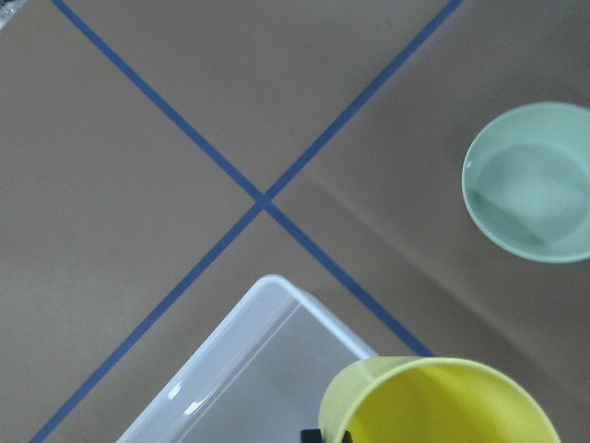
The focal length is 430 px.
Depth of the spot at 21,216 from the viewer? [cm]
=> Approx. 44.0 centimetres.
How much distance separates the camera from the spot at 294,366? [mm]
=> Approx. 357 millimetres.
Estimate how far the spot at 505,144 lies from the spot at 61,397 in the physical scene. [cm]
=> Approx. 45.4 centimetres.
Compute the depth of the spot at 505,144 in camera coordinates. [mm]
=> Approx. 347 millimetres.
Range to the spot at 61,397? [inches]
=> Approx. 15.8 inches.
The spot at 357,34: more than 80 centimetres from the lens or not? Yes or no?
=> No.
